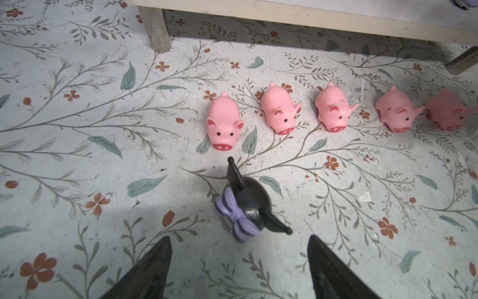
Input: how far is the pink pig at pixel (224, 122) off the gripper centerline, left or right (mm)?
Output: That's 11 mm left.
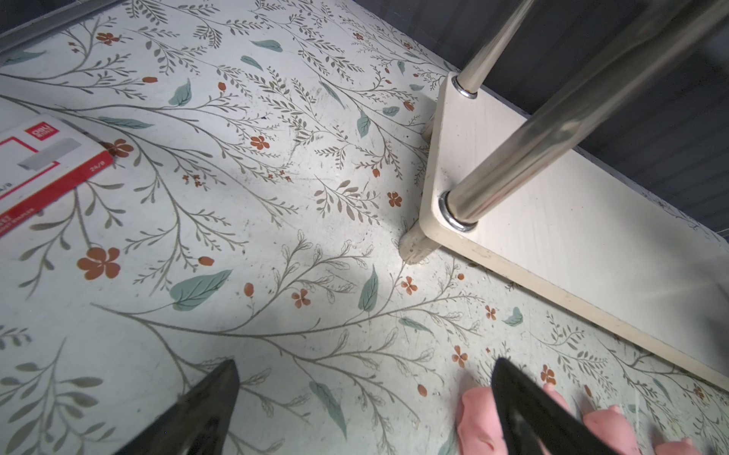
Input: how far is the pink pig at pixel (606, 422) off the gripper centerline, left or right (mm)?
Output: That's 190 mm right.
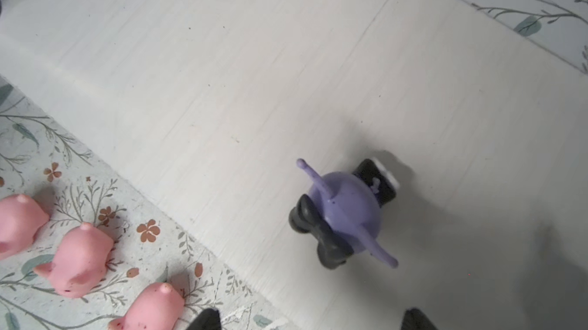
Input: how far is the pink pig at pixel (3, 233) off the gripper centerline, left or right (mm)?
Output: That's 211 mm left.
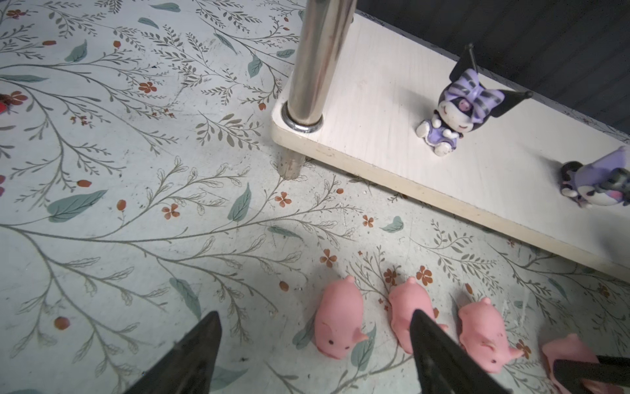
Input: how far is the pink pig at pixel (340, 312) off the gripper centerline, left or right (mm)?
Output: That's 18 mm right.
